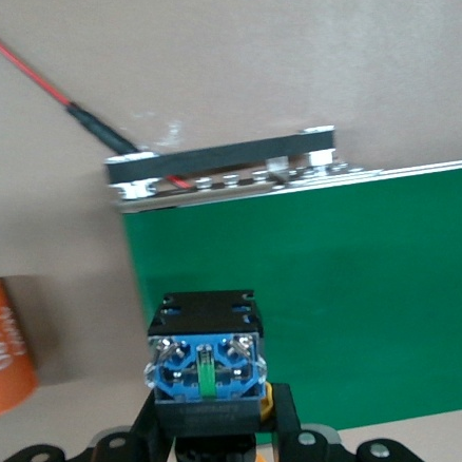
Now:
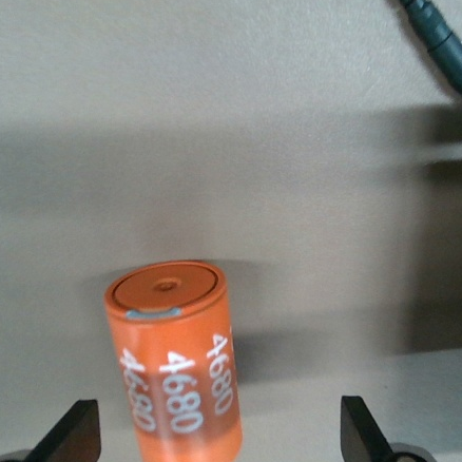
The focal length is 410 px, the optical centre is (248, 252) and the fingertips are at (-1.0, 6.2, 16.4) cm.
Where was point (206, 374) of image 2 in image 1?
out of view
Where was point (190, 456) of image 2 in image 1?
out of view
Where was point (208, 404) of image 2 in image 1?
out of view
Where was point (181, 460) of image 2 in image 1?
out of view
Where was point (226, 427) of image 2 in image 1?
[5, 379]
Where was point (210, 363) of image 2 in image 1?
out of view
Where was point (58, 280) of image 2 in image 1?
out of view
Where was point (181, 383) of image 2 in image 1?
out of view
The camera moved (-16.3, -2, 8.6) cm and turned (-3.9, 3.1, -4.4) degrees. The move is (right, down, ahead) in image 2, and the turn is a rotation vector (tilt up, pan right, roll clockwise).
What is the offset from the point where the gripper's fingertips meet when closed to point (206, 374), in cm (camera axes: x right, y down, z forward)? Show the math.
Same point in image 1: out of view, so can't triangulate
Estimated depth ≈ 15.0 cm
Right of the camera = (x - centre x) * depth / focal length = (206 - 248) * 15.0 / 410 = -1.5 cm
Down from the camera = (y - centre y) * depth / focal length = (374 - 252) * 15.0 / 410 = 4.5 cm
Offset = (right, down, depth) - fingertips = (-1.5, 4.5, 15.0) - (-1.0, 6.2, 16.4) = (-0.5, -1.7, -1.4) cm
Between the fingers? no
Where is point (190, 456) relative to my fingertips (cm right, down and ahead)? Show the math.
Same point in image 1: out of view, so can't triangulate
Estimated depth ≈ 15.8 cm
Right of the camera = (x - centre x) * depth / focal length = (190 - 248) * 15.8 / 410 = -2.2 cm
Down from the camera = (y - centre y) * depth / focal length = (456 - 252) * 15.8 / 410 = 7.9 cm
Offset = (right, down, depth) - fingertips = (-2.2, 7.9, 15.8) - (-1.0, 6.2, 16.4) = (-1.2, 1.7, -0.6) cm
Between the fingers? maybe
